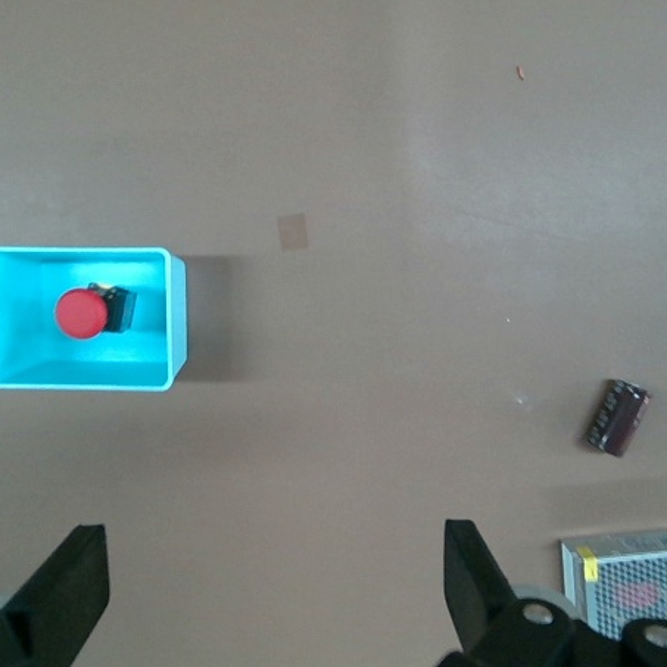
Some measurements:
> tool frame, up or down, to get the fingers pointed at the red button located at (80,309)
Up.
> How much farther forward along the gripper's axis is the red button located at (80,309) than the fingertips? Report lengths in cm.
26.1 cm.
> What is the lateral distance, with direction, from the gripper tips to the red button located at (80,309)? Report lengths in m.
Left 0.164 m.
